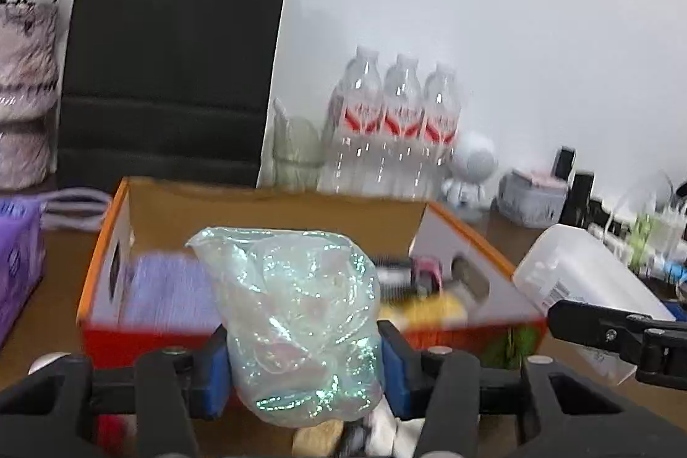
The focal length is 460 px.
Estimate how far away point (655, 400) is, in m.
0.317
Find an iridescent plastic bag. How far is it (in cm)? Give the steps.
Location: (298, 298)
Edge pixels: (282, 230), (289, 426)
Apparent size = sqrt((289 - 282)^2 + (426 - 230)^2) = 196 px
Physical size ≈ 5.8 cm
Depth = focal length * physical size / apparent size = 460 * 5.8 / 196 = 13.6 cm
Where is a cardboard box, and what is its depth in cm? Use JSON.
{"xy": [151, 216], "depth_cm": 42.9}
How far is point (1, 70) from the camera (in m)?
0.433
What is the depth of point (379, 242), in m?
0.504
